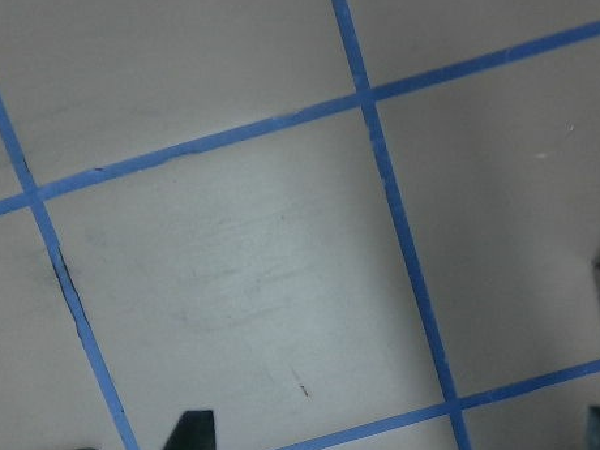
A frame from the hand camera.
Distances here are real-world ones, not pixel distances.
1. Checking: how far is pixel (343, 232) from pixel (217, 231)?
They're about 3in apart.
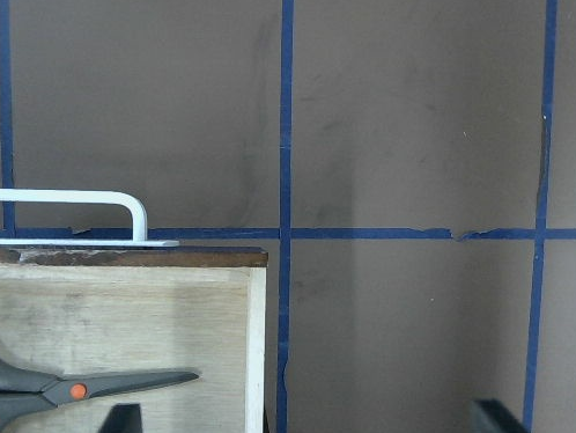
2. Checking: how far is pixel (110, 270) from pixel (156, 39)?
They're about 8in apart.
